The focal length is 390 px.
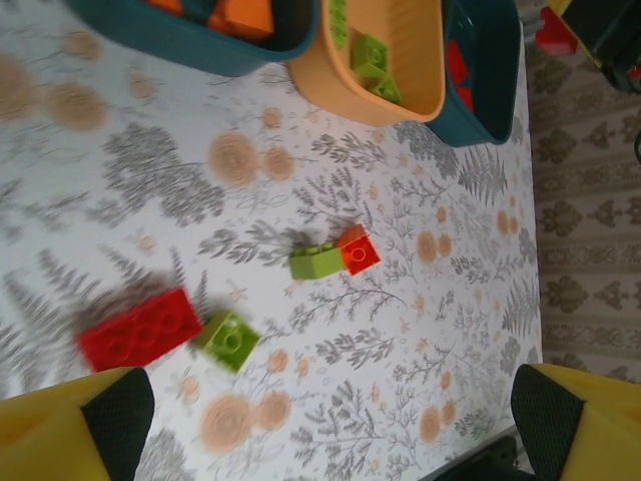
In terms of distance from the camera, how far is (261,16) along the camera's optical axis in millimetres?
283

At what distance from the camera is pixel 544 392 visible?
81mm

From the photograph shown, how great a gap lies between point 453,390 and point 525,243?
0.315 meters

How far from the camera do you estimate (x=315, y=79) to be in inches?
12.59

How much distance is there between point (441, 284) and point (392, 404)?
15.7cm

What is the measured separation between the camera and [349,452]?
0.355 metres

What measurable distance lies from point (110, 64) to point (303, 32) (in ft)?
0.427

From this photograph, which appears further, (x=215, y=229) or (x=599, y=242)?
(x=599, y=242)

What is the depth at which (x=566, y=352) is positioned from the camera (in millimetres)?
705

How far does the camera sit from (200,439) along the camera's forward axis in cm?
26.5

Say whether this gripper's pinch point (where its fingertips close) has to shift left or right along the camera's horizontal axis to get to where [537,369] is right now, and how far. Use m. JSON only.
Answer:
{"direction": "right", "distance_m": 0.045}

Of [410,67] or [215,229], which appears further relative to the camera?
[410,67]

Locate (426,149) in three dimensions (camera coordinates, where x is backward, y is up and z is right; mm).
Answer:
(-478, 112, 125)

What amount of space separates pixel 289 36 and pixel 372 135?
0.151 metres

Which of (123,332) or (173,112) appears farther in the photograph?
(173,112)

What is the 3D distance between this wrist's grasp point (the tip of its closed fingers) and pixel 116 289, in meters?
0.194

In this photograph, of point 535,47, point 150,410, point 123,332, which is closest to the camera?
point 150,410

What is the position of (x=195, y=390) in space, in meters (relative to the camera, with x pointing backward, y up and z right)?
(-0.266, -0.102, -0.088)

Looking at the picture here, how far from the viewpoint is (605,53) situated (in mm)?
254

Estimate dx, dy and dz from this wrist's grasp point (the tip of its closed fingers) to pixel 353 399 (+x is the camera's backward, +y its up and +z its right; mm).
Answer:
(-271, -114, 25)

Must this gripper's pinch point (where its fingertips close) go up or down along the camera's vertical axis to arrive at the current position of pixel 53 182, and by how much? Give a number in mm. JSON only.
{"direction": "up", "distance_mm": 68}

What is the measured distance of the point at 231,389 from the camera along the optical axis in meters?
0.284

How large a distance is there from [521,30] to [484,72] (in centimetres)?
7.4

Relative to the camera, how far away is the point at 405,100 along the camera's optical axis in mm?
412

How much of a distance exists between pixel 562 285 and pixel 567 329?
0.263ft

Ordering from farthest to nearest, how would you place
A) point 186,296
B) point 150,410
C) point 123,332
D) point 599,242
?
1. point 599,242
2. point 186,296
3. point 123,332
4. point 150,410

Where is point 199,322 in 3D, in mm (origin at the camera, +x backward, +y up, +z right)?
(-249, -52, -79)
